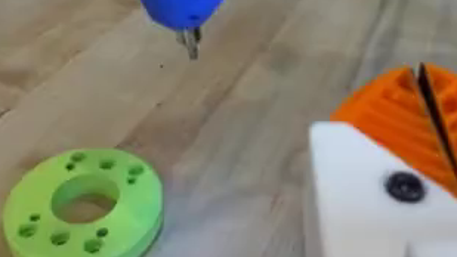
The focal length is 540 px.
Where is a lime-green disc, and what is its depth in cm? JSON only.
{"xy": [68, 251], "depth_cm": 29.3}
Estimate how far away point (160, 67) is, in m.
0.466
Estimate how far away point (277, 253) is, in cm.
32.9
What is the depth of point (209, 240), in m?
0.331
